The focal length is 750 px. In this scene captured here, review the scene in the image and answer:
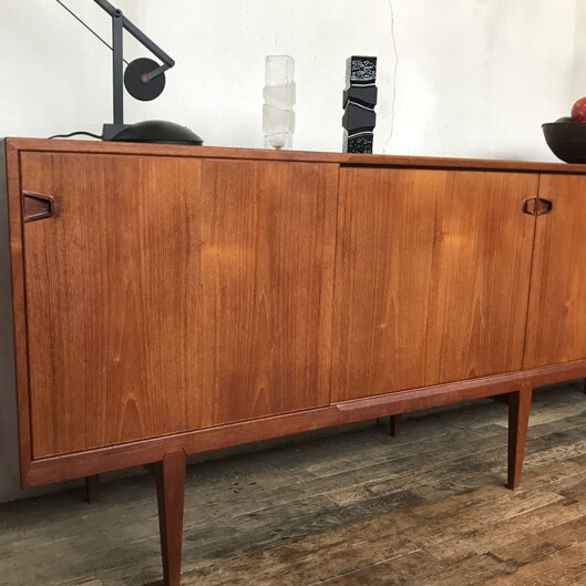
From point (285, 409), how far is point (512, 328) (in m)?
0.70

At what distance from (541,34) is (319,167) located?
5.24 feet

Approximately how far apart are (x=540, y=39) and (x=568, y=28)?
0.16 meters

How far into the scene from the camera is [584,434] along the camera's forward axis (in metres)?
2.44

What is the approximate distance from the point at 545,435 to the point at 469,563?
3.09 feet

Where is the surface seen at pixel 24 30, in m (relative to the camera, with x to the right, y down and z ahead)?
(-0.61, -0.60, 1.72)

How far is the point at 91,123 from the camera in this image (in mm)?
1844

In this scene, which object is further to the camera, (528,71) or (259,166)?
(528,71)

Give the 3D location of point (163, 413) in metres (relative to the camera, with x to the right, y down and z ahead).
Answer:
(-0.24, 0.23, 1.39)

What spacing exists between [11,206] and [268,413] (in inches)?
26.1

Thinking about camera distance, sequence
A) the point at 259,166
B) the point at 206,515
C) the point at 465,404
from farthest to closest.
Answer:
the point at 465,404, the point at 206,515, the point at 259,166

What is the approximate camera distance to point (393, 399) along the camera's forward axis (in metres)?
1.74

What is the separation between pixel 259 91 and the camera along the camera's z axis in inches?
82.8

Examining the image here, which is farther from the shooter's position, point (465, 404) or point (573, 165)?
point (465, 404)

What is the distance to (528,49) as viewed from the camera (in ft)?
8.83

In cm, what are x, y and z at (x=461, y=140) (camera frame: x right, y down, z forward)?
(57, -52, 259)

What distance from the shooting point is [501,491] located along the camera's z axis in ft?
6.45

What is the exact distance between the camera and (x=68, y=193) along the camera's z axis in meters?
1.22

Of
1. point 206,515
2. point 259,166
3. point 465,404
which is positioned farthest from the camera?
point 465,404

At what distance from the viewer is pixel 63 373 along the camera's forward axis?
1266mm

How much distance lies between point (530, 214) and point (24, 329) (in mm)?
1261

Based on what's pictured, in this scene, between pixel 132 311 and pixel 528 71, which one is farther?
pixel 528 71

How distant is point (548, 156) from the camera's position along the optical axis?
286 cm
